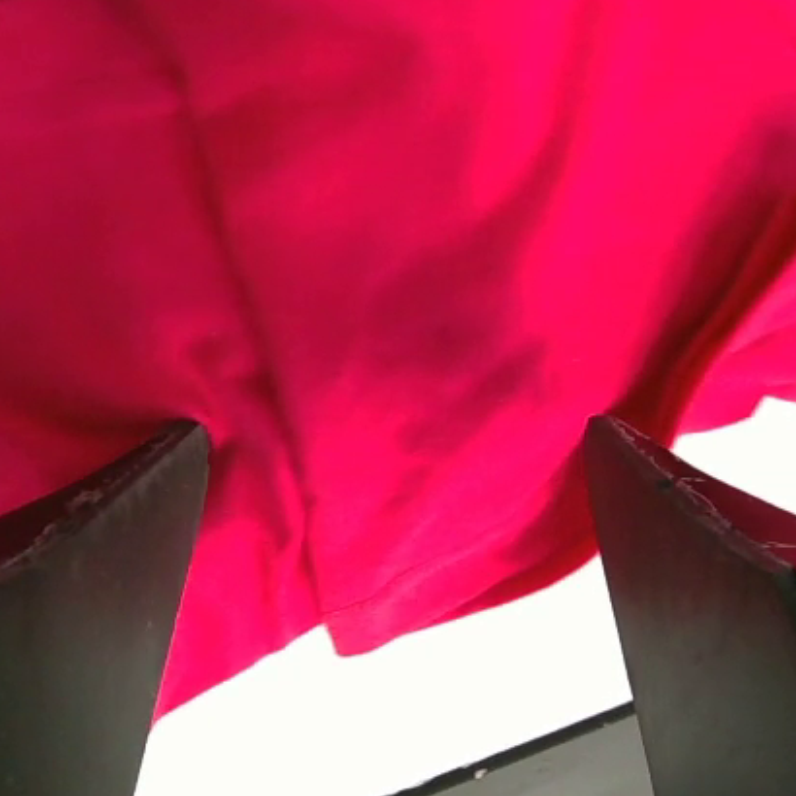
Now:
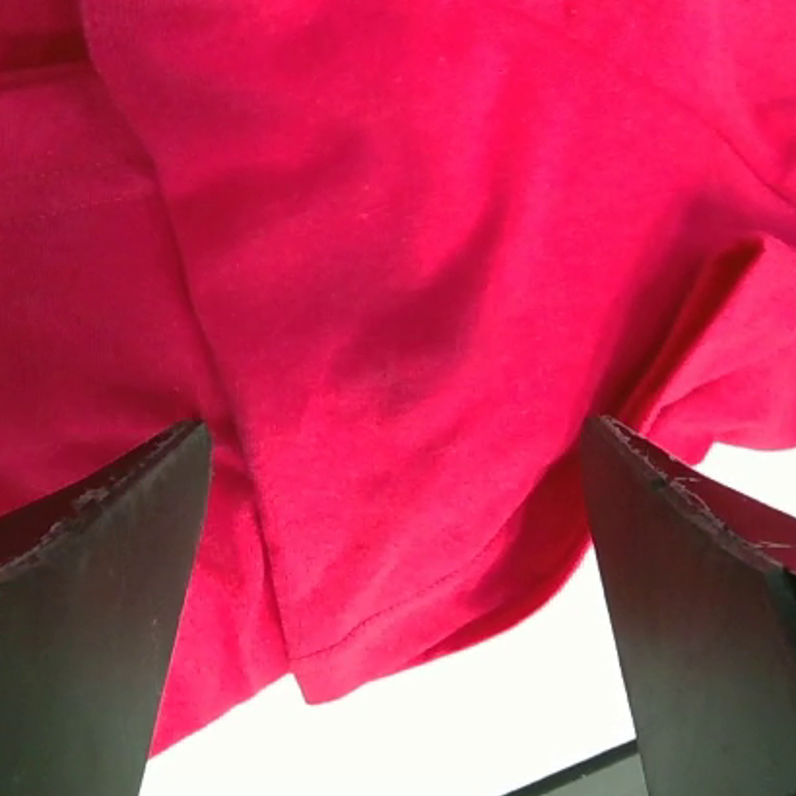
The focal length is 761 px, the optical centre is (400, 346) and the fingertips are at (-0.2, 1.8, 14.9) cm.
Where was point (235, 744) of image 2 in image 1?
[262, 694]
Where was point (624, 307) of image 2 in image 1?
[691, 248]
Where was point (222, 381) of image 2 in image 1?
[257, 320]
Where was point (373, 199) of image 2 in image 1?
[426, 118]
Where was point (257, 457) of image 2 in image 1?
[292, 403]
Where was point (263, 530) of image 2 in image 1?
[298, 481]
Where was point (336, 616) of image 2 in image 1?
[372, 569]
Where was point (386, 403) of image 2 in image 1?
[431, 347]
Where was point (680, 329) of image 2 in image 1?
[749, 274]
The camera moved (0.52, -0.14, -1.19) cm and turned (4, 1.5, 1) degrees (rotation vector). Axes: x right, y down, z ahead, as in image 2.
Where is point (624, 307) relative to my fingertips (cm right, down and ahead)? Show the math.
Same point in image 1: (691, 248)
Lens distortion: small
With the camera's turn undone = (691, 248) rotated by (-4, -1.5, -1) degrees = (665, 297)
Disparity in x = 665 − 624 = 41 px
Pixels from centre = 665 − 400 = 265 px
Depth = (focal length × move right − pixels from centre × move ahead) / disparity = (761 × 0.52 − 265 × (-1.19)) / 41 = (395.72 − (-315.35)) / 41 = 711.07 / 41 = 17.3 cm
Right of the camera = (x − centre x) × depth / focal length = (624 − 400) × 17.3 / 761 = 5.1 cm
Down from the camera = (y − centre y) × depth / focal length = (307 − 346) × 17.3 / 761 = -0.9 cm
Offset = (right, down, depth) − fingertips = (5.1, -0.9, 17.3) − (-0.2, 1.8, 14.9) = (5.3, -2.7, 2.4) cm
Between the fingers? no
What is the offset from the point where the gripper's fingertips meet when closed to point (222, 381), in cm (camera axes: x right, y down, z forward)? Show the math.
Same point in image 1: (257, 320)
Lens distortion: small
With the camera's turn undone = (257, 320) rotated by (-4, -1.5, -1) degrees = (236, 376)
Disparity in x = 236 − 222 = 14 px
Pixels from centre = 236 − 400 = -164 px
Depth = (focal length × move right − pixels from centre × move ahead) / disparity = (761 × 0.52 − (-164) × (-1.19)) / 14 = (395.72 − 195.16) / 14 = 200.56 / 14 = 14.3 cm
Right of the camera = (x − centre x) × depth / focal length = (222 − 400) × 14.3 / 761 = -3.3 cm
Down from the camera = (y − centre y) × depth / focal length = (381 − 346) × 14.3 / 761 = 0.7 cm
Offset = (right, down, depth) − fingertips = (-3.3, 0.7, 14.3) − (-0.2, 1.8, 14.9) = (-3.1, -1.1, -0.6) cm
Between the fingers? maybe
